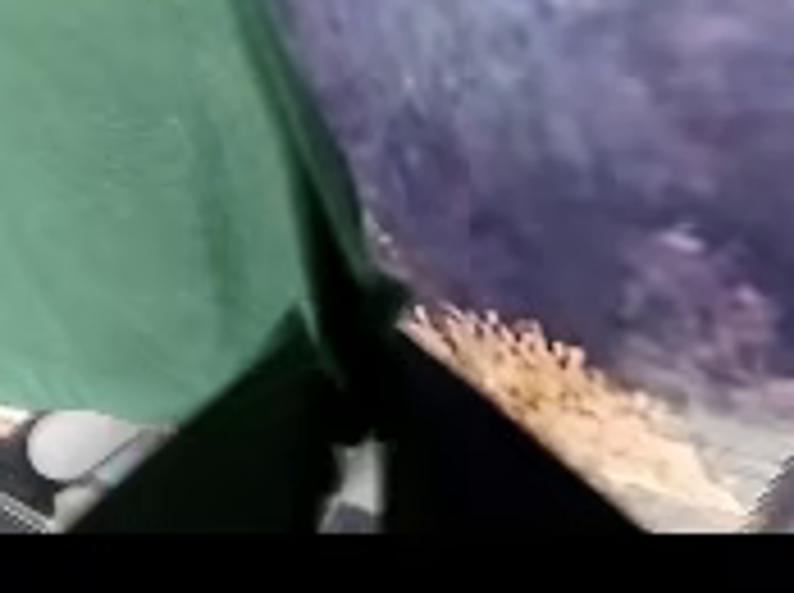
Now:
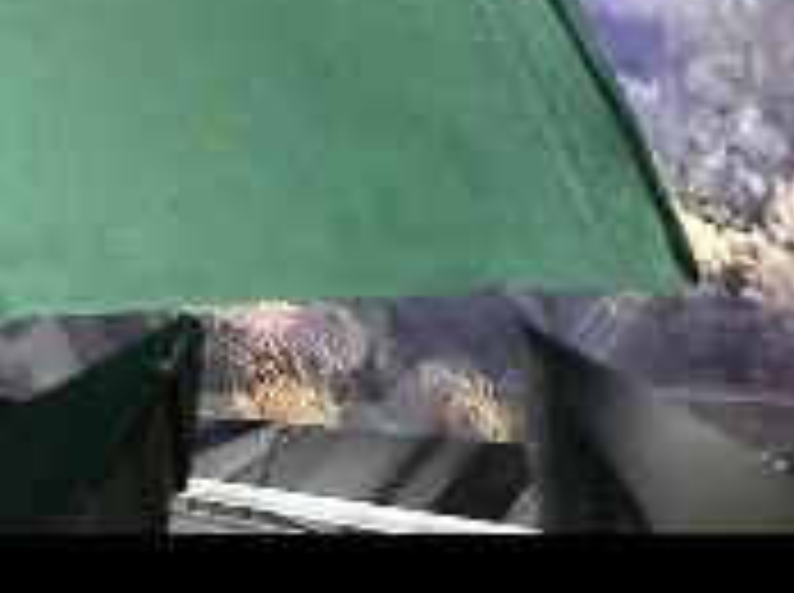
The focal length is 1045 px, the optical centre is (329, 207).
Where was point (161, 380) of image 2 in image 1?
on the gripper
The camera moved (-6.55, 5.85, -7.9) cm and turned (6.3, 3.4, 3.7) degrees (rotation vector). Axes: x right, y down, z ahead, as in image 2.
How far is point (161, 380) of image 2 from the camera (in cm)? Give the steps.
In image 1: it moves with the camera, so can't triangulate
Depth by eye ≈ 14.1 cm
